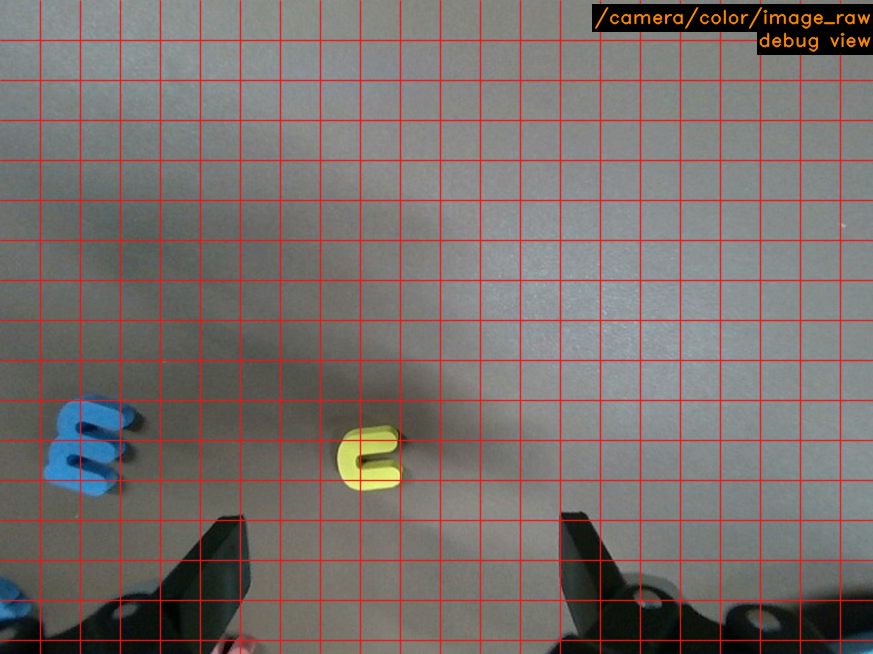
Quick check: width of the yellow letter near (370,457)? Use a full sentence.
The real-world width of the yellow letter near (370,457) is close to 2.1 centimetres.
